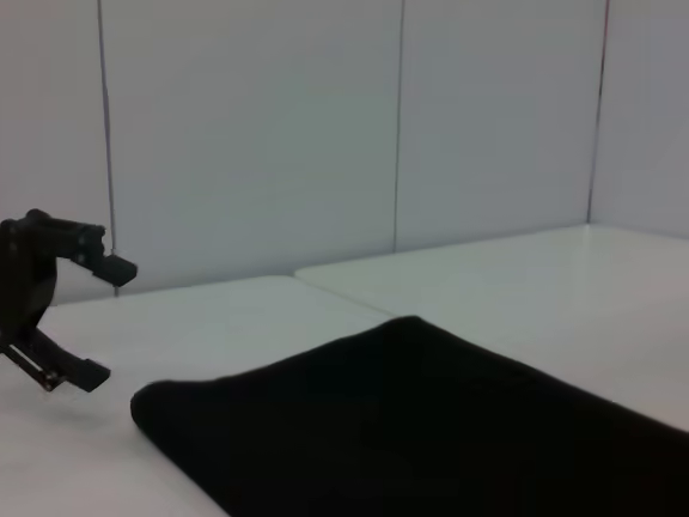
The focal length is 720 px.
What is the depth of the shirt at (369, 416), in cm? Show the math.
True span: about 34.7 cm
Edges: (132, 416), (647, 416)
Apparent span = 647 - 132 = 515 px
Distance = focal length * true span / apparent span = 720 * 34.7 / 515 = 48.5 cm
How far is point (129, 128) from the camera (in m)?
0.79
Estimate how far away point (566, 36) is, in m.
1.09
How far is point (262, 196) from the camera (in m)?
0.89
